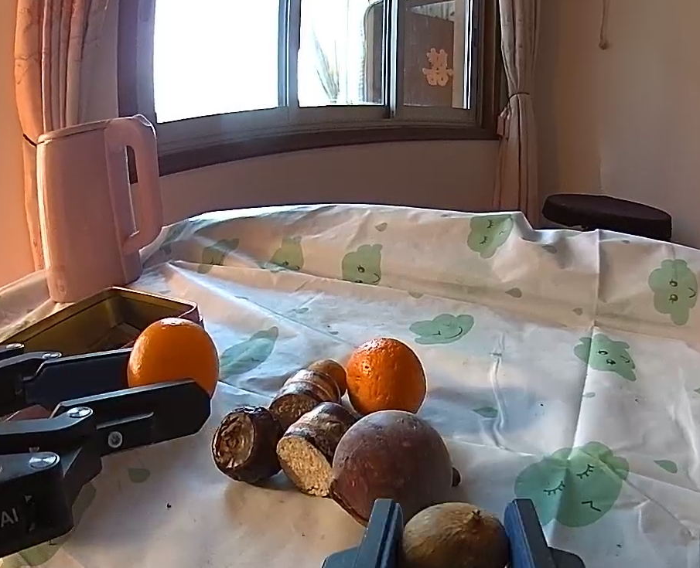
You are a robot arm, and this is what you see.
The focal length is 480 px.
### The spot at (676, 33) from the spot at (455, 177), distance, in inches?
around 54.5 in

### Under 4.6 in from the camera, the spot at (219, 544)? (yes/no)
no

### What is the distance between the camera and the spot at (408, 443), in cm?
around 16.2 cm

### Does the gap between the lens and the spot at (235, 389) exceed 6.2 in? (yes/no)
yes

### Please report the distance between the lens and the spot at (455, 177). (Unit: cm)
around 213.3 cm

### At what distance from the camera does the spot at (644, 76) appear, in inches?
around 75.1 in

